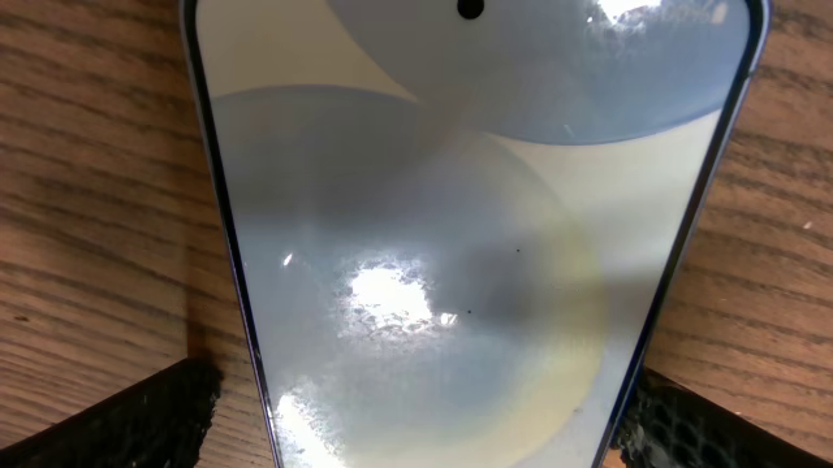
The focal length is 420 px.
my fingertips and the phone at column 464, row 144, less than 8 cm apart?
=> yes
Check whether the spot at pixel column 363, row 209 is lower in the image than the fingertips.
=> no
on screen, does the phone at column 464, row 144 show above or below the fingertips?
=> above
